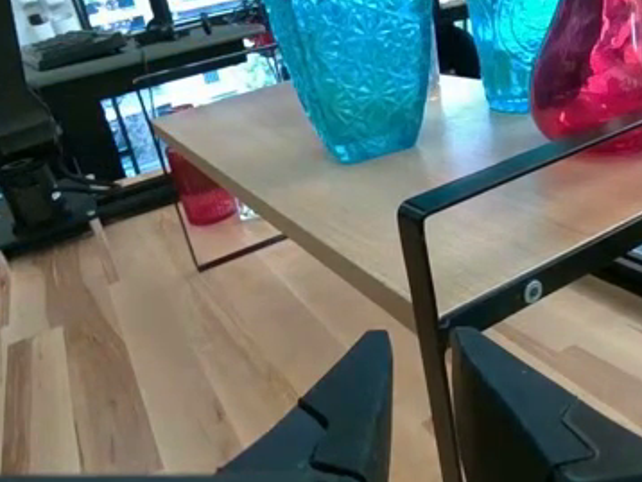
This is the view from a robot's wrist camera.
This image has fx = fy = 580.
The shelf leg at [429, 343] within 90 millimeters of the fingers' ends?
yes

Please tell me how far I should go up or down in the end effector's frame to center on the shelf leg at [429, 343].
down by 27 millimeters

